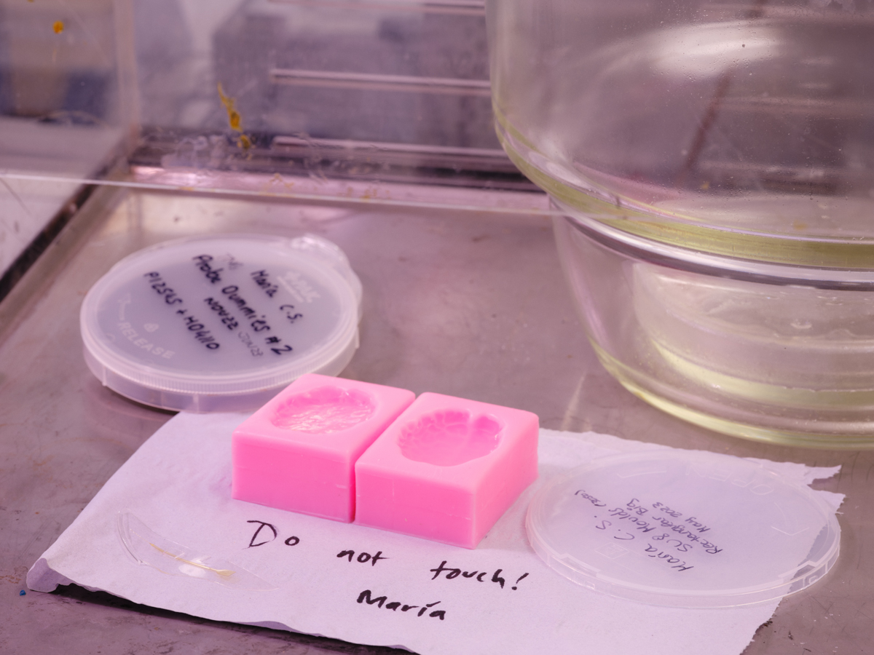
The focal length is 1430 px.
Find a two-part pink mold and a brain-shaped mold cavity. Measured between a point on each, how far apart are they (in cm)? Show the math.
Two-part pink mold: at (387, 458), depth: about 46.5 cm
Brain-shaped mold cavity: at (323, 410), depth: about 50.1 cm
Difference in the image plane: about 2.7 cm
Depth difference = 50.1 - 46.5 = 3.6 cm
Total distance = sqrt(difference in the image plane^2 + depth difference^2) = sqrt(2.7^2 + 3.6^2) = 4.5 cm
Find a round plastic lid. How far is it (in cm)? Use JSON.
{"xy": [683, 528], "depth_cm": 47.3}
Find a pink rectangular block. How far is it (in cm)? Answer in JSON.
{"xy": [312, 444], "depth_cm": 46.9}
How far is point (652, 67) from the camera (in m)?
0.47
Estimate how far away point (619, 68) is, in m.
0.48
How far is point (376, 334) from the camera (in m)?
0.59
